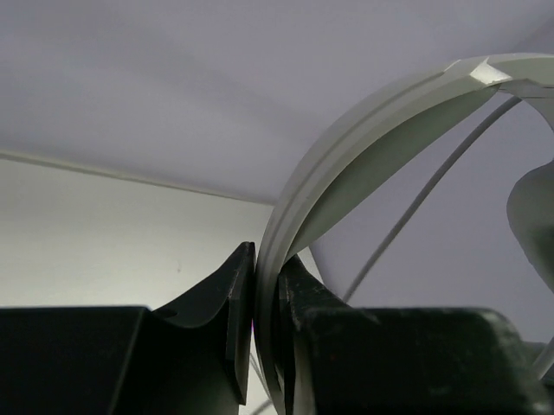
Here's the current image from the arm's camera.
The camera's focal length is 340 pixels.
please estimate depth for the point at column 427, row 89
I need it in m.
0.10 metres.
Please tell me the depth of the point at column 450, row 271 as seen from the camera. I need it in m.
0.76 metres.
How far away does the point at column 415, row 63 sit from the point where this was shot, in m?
0.66 metres.
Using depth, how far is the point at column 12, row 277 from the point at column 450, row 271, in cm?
80 centimetres.
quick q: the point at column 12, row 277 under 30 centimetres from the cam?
No.
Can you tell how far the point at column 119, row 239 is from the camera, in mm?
580 millimetres.
